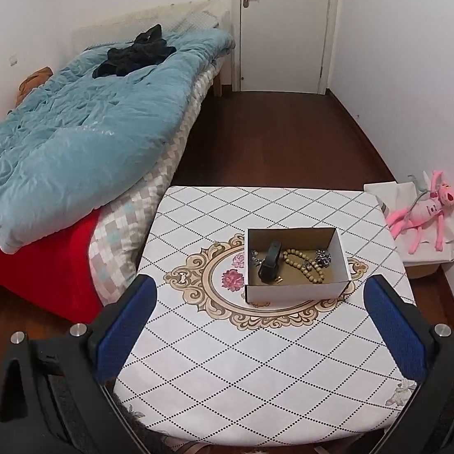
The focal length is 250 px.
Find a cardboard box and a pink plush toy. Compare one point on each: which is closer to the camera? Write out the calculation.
Cardboard box: pixel (294, 287), depth ≈ 38.6 cm
Pink plush toy: pixel (442, 198), depth ≈ 78.7 cm
Comparison: 38.6 < 78.7
Answer: cardboard box
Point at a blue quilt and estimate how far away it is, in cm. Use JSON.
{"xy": [82, 137], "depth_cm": 49.2}
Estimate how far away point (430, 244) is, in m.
0.82
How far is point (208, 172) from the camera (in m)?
1.38
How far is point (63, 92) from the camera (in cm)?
105.3
